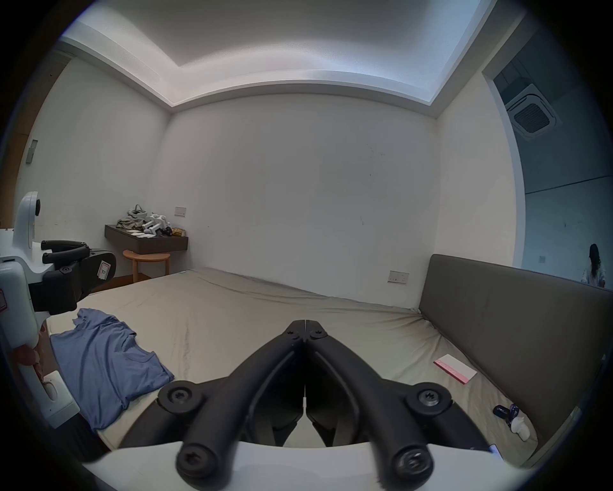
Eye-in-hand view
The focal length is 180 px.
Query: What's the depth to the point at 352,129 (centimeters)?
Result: 135 cm
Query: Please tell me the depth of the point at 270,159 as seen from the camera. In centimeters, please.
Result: 146 cm
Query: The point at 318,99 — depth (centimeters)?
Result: 138 cm
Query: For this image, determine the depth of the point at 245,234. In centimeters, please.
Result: 152 cm
